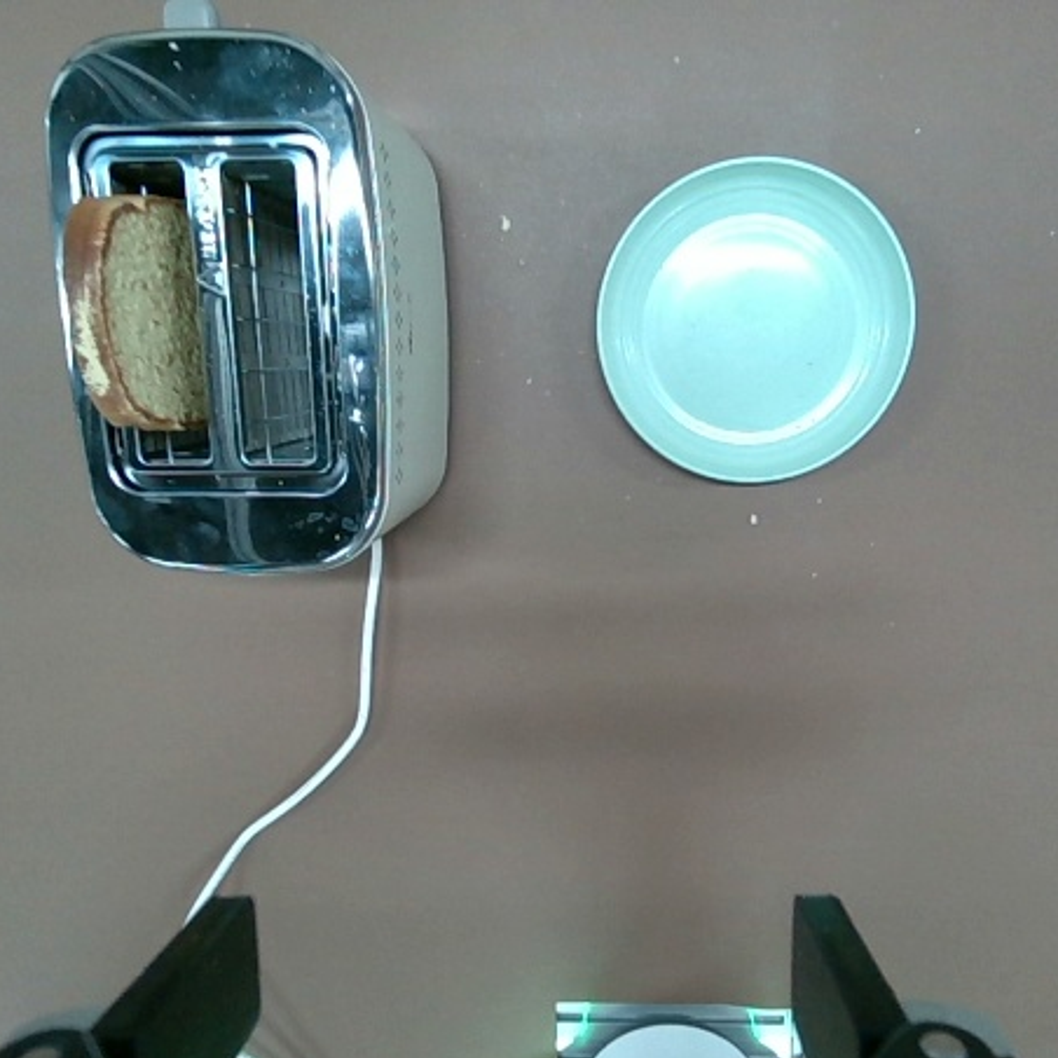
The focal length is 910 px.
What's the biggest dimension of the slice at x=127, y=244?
Roughly 10.0 centimeters.
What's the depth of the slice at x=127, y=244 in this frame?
The slice at x=127, y=244 sits about 39.7 centimeters away.
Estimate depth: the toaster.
40.9 centimeters or so.
